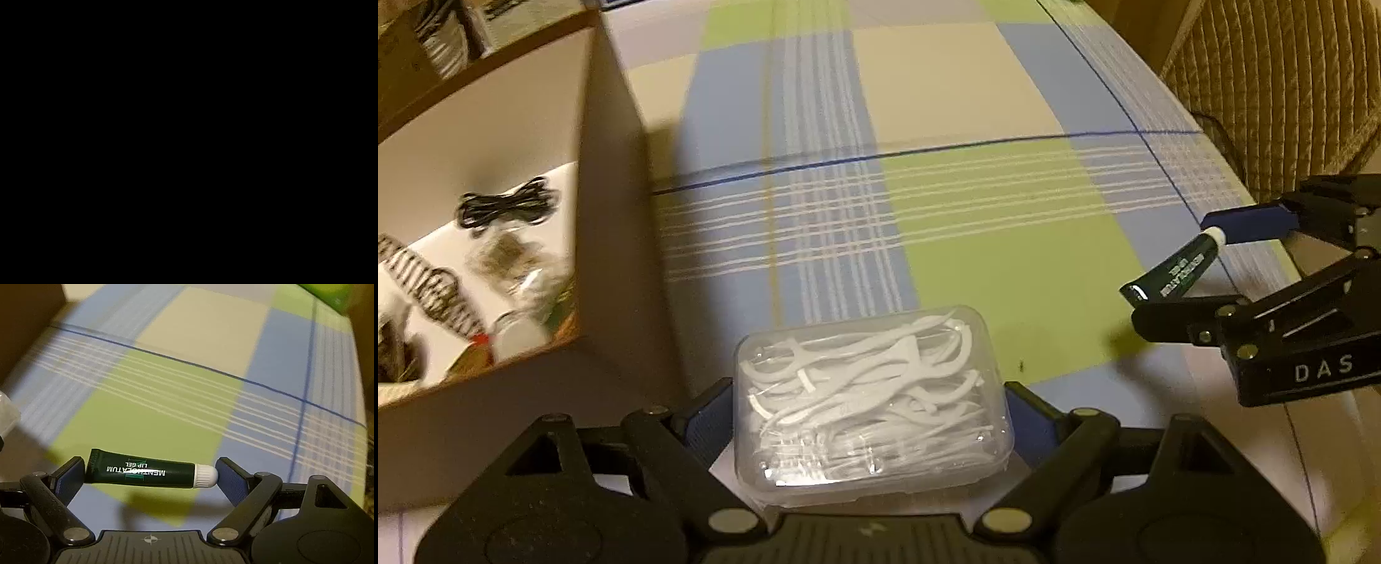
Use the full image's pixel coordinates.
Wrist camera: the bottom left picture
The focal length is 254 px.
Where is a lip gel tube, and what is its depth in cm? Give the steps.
Pixel: (141, 472)
Edges: (150, 487), (152, 458)
Span in the image = √((152 − 150)² + (487 − 458)²) = 29 px
True span ≈ 1.6 cm
Distance from the camera = focal length × true span ÷ span in the image = 254 × 1.6 ÷ 29 = 14.0 cm
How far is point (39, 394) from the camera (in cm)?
29.1
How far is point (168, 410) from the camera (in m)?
0.263
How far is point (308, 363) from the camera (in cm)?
28.4
